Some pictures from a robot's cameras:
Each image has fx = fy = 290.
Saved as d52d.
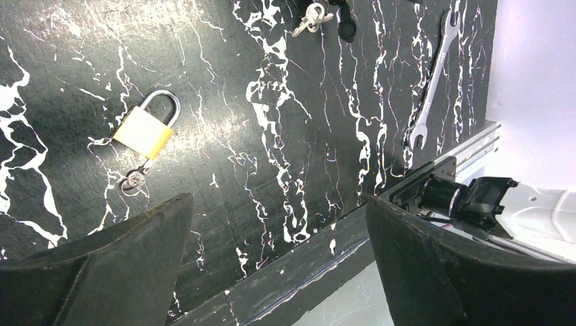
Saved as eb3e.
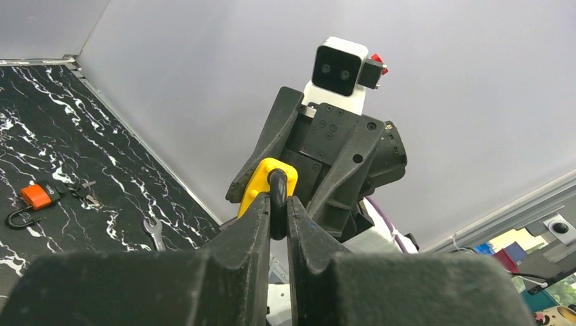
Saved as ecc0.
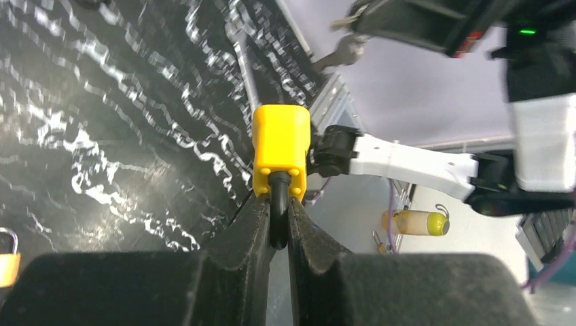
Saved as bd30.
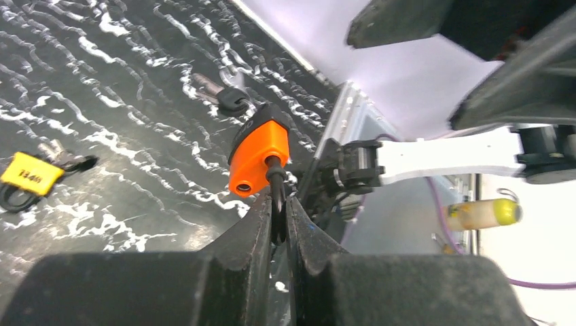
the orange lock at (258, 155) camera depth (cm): 16
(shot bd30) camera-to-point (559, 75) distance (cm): 12
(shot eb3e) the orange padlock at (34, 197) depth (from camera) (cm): 51
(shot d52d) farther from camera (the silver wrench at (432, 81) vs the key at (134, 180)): silver wrench
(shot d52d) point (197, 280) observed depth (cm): 31
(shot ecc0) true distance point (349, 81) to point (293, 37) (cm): 20
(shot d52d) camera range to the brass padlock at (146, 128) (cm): 24
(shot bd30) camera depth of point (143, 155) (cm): 43
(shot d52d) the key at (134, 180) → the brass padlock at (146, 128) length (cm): 5
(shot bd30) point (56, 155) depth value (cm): 37
